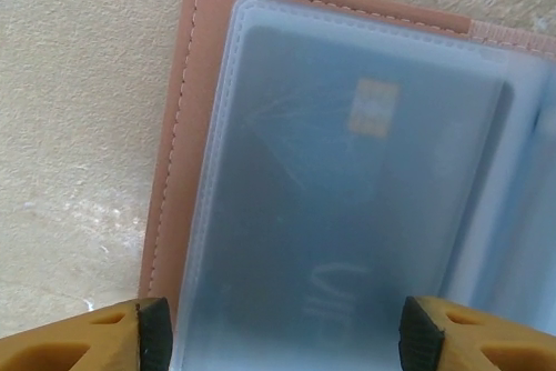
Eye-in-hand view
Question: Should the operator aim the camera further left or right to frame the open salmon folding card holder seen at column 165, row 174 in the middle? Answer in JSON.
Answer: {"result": "left"}

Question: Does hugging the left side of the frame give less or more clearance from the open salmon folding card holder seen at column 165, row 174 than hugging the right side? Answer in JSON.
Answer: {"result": "less"}

